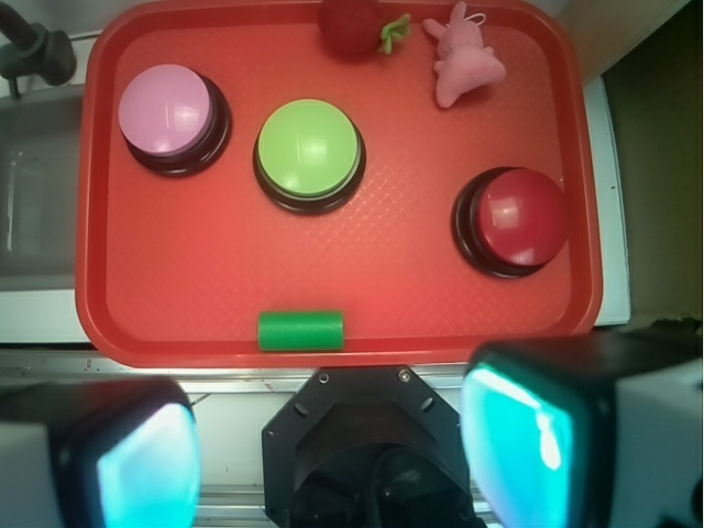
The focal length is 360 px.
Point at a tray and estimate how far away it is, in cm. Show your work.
Pixel: (110, 329)
Edges: (79, 183), (593, 183)
Apparent size = 593 - 79 = 514 px
Actual size ≈ 40.9 cm
Depth = focal length × actual size / apparent size = 360 × 40.9 / 514 = 28.6 cm
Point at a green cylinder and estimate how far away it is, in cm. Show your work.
Pixel: (300, 329)
Edges: (257, 331), (343, 331)
Apparent size = 343 - 257 = 86 px
Actual size ≈ 6.1 cm
Depth = focal length × actual size / apparent size = 360 × 6.1 / 86 = 25.5 cm
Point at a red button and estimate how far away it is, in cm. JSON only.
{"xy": [520, 218], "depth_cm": 25.5}
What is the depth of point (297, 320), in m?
0.258
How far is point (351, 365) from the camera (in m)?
0.270
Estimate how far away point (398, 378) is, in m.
0.266
